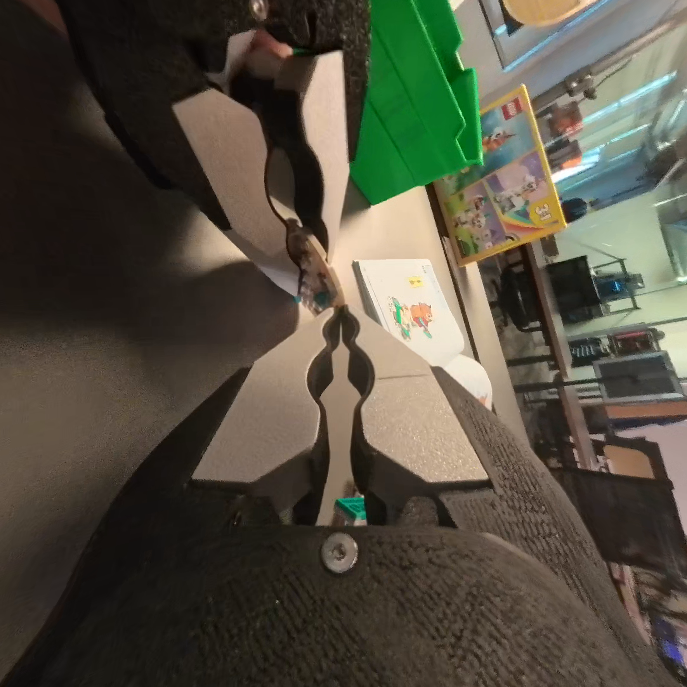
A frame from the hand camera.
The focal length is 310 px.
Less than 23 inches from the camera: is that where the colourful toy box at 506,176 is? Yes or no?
yes
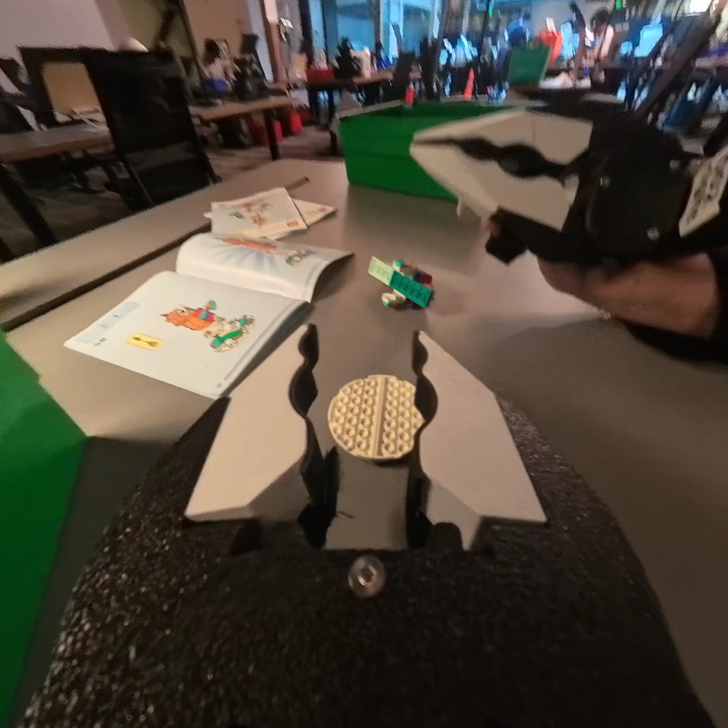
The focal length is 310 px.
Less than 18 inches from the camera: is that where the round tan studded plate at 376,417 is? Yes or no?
yes
